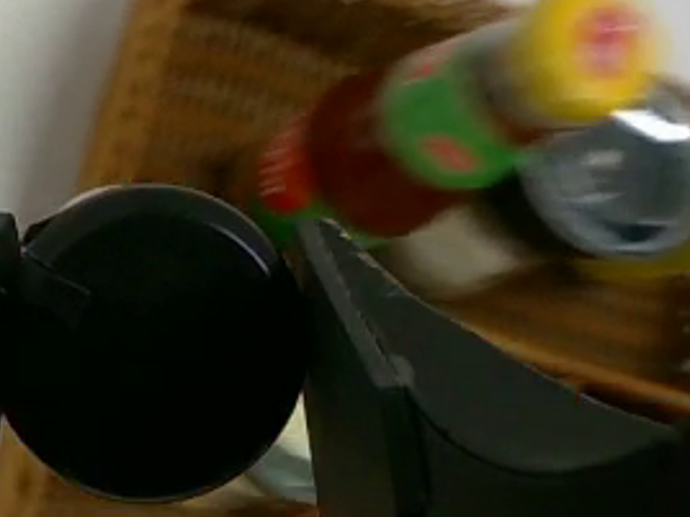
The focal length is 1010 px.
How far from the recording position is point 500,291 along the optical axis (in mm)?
440

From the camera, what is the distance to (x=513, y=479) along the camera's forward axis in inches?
2.24

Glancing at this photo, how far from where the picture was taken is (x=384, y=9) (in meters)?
0.386

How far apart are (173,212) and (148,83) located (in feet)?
0.693

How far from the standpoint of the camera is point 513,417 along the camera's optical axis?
0.079 meters

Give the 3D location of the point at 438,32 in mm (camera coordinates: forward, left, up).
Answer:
(396, -36, 89)

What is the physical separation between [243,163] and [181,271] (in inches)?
9.56

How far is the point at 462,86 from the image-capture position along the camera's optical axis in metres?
0.254

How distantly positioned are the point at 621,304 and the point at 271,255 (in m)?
0.359

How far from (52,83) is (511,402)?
0.326 metres

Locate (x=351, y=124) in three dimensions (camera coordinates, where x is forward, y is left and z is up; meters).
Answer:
(0.295, -0.002, 0.039)

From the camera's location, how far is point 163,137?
1.253 ft

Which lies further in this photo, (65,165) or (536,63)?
(65,165)

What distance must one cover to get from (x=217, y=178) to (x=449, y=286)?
0.316 ft

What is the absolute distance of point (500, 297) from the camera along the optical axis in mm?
439

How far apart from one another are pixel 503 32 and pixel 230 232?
133 mm

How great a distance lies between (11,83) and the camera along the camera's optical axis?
0.367 metres

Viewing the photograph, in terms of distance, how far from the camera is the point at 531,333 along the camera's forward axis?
44.4 cm

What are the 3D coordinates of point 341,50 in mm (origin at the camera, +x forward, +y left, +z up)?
(415, 2, 87)
